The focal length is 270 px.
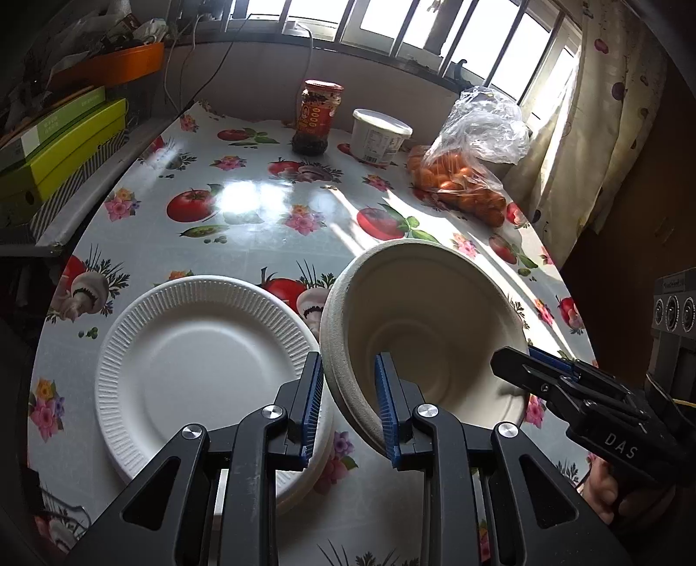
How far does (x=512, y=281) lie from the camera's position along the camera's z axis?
14.53 inches

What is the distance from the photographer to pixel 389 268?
0.160m

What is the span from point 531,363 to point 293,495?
0.158 m

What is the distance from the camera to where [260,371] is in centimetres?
17.6

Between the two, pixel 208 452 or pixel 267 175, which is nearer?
pixel 208 452

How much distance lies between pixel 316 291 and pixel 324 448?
0.144 meters

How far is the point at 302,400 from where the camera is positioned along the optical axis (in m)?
0.086

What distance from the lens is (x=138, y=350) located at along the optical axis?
0.491 feet

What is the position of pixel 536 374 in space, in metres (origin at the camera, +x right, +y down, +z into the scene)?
(0.105, 0.045, 0.115)

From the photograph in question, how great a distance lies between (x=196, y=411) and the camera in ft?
0.481

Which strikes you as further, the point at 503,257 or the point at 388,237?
the point at 503,257

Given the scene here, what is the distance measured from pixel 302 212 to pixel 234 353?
0.664ft

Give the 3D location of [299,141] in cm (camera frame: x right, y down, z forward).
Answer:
(-8.1, -26.4, 40.9)

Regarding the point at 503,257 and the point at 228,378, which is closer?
the point at 228,378

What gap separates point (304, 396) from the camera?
8.8cm

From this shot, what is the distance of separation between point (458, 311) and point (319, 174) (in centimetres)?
31.8

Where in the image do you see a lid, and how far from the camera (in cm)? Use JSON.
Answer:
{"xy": [383, 120], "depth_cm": 42.7}

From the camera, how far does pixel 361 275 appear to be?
140 mm
